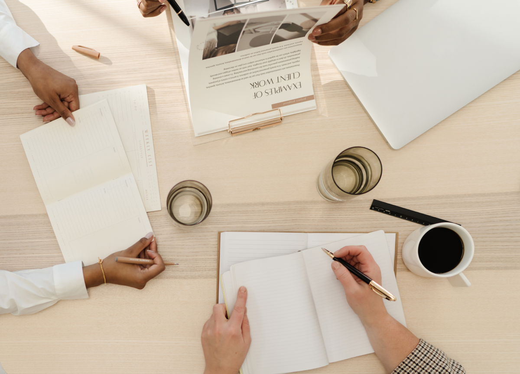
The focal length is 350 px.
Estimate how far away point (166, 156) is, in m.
0.57
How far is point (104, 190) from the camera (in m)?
0.56
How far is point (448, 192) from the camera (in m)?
0.57
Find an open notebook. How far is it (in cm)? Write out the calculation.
Position in the image: (277, 247)
Edges: (218, 253), (396, 234)
Apparent span = √((396 − 218)² + (253 − 234)²) = 179 px
Real span ≈ 28.6 cm
Depth = focal length × real span ÷ apparent span = 350 × 28.6 ÷ 179 = 55.9 cm
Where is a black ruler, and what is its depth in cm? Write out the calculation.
Position in the image: (405, 213)
Edges: (372, 205), (457, 223)
Apparent span = √((457 − 372)² + (223 − 205)²) = 87 px
Real span ≈ 14.1 cm
Depth = focal length × real span ÷ apparent span = 350 × 14.1 ÷ 87 = 56.7 cm
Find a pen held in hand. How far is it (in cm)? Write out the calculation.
Position in the image: (363, 278)
Edges: (322, 247), (394, 300)
Apparent span = √((394 − 322)² + (300 − 247)²) = 89 px
Real span ≈ 13.2 cm
Depth = focal length × real span ÷ apparent span = 350 × 13.2 ÷ 89 = 51.9 cm
